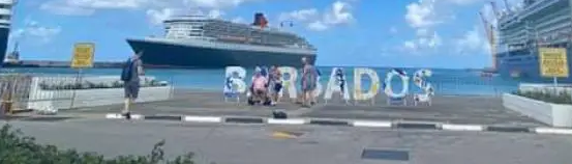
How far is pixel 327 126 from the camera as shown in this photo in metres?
12.0

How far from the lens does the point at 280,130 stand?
1116 cm

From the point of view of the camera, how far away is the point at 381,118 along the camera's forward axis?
13859 millimetres

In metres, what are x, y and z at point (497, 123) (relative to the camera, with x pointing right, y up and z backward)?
(5.71, -1.11, -13.06)

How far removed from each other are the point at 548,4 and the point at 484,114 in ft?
129

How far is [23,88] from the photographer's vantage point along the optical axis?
53.1 feet

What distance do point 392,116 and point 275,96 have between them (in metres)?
5.61

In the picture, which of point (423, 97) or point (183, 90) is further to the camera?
point (183, 90)

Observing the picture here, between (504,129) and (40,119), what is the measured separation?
10971 millimetres

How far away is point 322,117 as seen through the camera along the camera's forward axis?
14.0m

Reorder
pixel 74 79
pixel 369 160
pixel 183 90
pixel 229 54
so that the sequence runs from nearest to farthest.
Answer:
1. pixel 369 160
2. pixel 74 79
3. pixel 183 90
4. pixel 229 54

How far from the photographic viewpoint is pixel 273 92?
62.3ft

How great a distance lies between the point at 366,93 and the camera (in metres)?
19.7

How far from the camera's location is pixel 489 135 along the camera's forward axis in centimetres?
1048

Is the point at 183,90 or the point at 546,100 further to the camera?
the point at 183,90

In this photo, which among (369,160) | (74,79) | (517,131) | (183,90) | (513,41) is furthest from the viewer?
(513,41)

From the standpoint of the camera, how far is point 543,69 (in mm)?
12776

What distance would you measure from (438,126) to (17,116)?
10326 mm

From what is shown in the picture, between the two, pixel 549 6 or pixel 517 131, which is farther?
pixel 549 6

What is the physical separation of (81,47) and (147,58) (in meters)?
68.1

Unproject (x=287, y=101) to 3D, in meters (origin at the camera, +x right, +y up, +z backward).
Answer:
(0.15, -0.78, -21.10)

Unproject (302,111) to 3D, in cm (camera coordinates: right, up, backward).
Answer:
(59, -93, -1615)

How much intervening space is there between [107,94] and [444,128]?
12.2 metres
